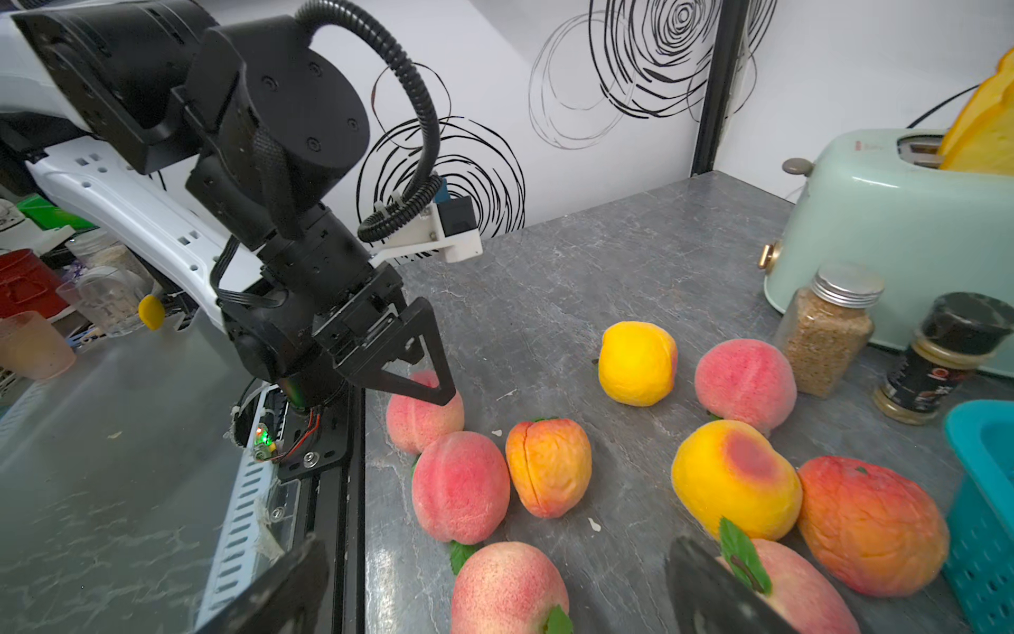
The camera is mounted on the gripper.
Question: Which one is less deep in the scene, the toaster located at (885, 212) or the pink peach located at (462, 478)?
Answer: Closer: the pink peach

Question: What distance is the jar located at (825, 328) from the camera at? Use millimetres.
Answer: Approximately 292mm.

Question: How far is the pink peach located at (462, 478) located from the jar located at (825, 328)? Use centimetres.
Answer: Around 31.6cm.

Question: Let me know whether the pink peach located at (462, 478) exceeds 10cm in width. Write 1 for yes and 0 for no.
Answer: 0

